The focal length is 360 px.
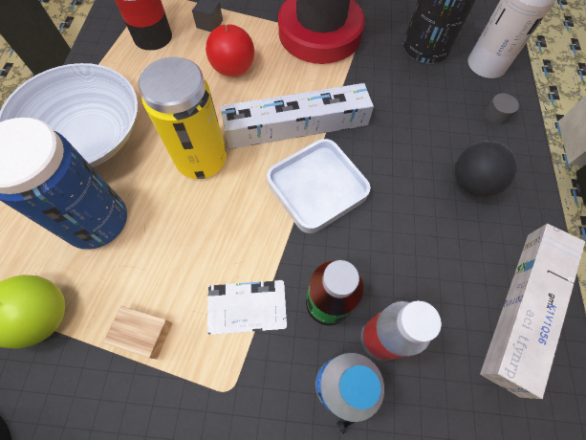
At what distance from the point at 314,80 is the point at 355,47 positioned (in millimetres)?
85

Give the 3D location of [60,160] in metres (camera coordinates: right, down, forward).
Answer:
(-0.202, -0.052, 0.316)

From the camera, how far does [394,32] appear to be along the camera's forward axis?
585 mm

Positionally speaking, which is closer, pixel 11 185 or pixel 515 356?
pixel 11 185

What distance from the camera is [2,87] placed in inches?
65.73

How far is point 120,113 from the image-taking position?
1.624 feet

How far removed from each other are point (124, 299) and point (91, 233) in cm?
8.1

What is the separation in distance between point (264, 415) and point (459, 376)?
206 mm

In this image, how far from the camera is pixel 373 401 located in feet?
0.868

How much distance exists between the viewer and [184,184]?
46.4cm

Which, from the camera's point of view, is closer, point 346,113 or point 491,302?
point 491,302

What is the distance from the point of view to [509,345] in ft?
1.159

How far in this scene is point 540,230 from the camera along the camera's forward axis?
0.416m

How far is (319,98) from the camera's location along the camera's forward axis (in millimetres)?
474

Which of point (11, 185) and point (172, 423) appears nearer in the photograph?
point (11, 185)

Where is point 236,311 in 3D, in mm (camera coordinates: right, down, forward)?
(-62, 101, 399)

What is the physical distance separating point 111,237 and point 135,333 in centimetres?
12.0

